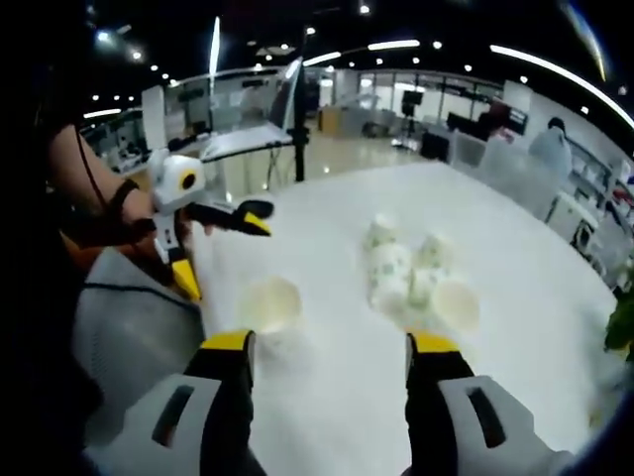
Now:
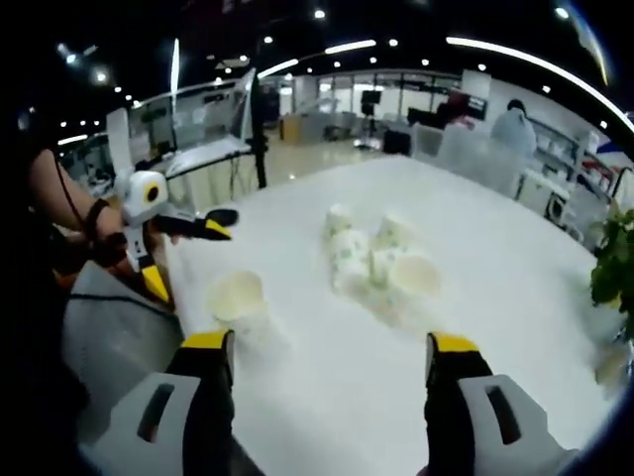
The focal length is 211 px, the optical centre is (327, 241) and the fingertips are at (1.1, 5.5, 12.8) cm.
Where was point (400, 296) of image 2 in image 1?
[439, 322]
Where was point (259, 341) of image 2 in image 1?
[288, 352]
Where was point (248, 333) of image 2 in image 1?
[278, 345]
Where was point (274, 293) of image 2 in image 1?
[311, 304]
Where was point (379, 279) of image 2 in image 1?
[419, 300]
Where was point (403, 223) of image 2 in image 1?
[447, 243]
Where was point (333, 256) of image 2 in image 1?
[373, 269]
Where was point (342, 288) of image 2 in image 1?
[379, 305]
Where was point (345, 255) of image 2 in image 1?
[386, 271]
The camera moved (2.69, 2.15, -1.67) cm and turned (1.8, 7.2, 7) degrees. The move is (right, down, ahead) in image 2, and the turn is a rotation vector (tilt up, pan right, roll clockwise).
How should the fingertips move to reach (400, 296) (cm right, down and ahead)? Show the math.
Match in image 1: (439, 322)
Lens distortion: too large to triangulate
Depth ≈ 23.0 cm
Right of the camera ≈ 8.5 cm
Down from the camera ≈ 6.4 cm
Offset = (right, down, depth) − fingertips = (8.5, 6.4, 23.0) − (1.1, 5.5, 12.8) = (7.4, 0.9, 10.2) cm
Between the fingers? no
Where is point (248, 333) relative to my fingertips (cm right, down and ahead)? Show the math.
Match in image 1: (278, 345)
Lens distortion: noticeable, but triangulation still works here
Without the rotation = (278, 345) rotated by (-1.8, -7.2, -7) degrees = (262, 364)
Parallax in y = 364 − 333 = 31 px
Pixels from centre = 364 − 241 = 123 px
Depth = (focal length × move down − pixels from centre × move ahead) ÷ parallax = (211 × 2.15 − 123 × (-1.67)) ÷ 31 = (453.65 − (-205.41)) ÷ 31 = 659.06 ÷ 31 = 21.3 cm
Right of the camera ≈ -9.0 cm
Down from the camera ≈ 10.6 cm
Offset = (right, down, depth) − fingertips = (-9.0, 10.6, 21.3) − (1.1, 5.5, 12.8) = (-10.1, 5.1, 8.5) cm
Between the fingers? no
